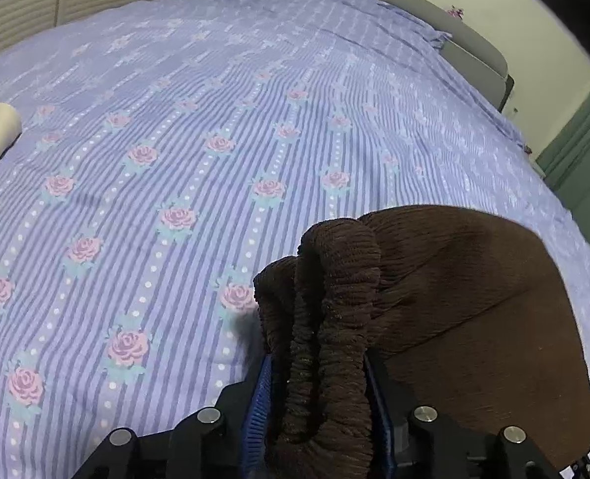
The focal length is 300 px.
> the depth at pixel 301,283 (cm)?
Pixel 301,283 sits about 10.2 cm away.
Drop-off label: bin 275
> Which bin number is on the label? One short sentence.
The label says bin 275.
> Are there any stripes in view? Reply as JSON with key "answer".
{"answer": "yes"}
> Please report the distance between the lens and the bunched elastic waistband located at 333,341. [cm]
I'd say 8.6 cm.
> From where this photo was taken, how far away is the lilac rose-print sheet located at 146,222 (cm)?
The depth is 15.9 cm.
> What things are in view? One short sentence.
There is a brown garment, a lilac rose-print sheet and part of a dark gripper.
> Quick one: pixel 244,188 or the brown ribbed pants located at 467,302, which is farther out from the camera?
Pixel 244,188 is more distant.
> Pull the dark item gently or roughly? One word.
Gently
